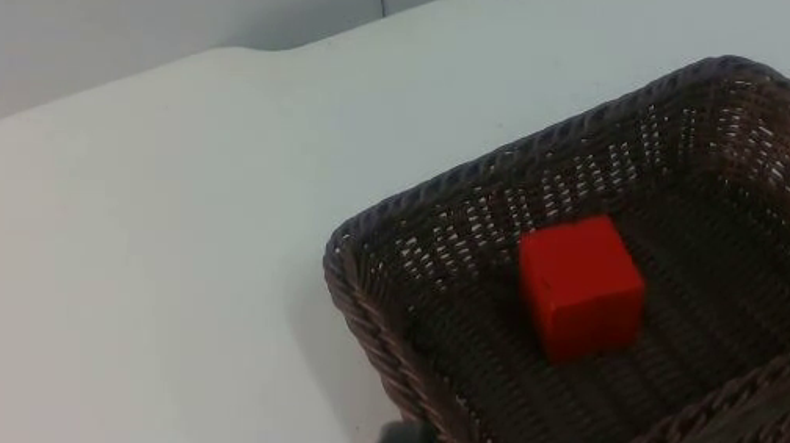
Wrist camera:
Tell me the distance from the viewpoint to the red cube near (583,284). Tell me briefly.
=> Looks like 47.2 cm.
Would you mind estimating how wide the red cube near (583,284) is? Tell me briefly.
=> It's about 5.9 cm across.
